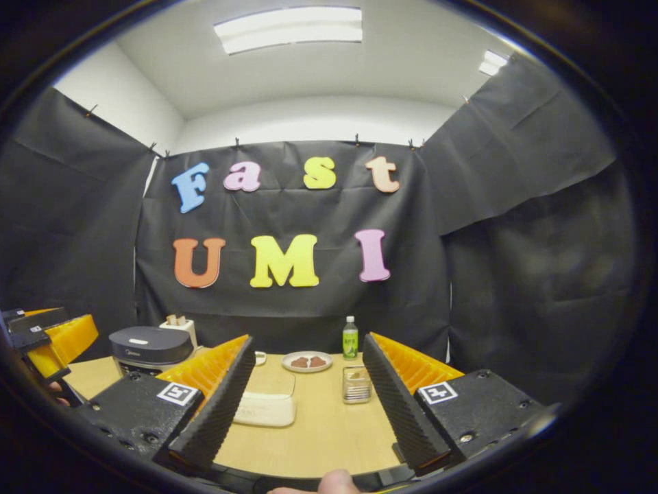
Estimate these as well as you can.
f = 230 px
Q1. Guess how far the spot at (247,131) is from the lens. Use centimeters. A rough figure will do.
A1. 167 centimeters

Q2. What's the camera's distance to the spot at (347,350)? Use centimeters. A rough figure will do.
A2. 79 centimeters

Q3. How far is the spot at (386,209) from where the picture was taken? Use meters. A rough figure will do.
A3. 1.21 meters

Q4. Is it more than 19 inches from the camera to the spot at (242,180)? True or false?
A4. true

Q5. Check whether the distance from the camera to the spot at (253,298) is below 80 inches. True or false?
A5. true

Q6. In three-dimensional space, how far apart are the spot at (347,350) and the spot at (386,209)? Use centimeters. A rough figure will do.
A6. 86 centimeters

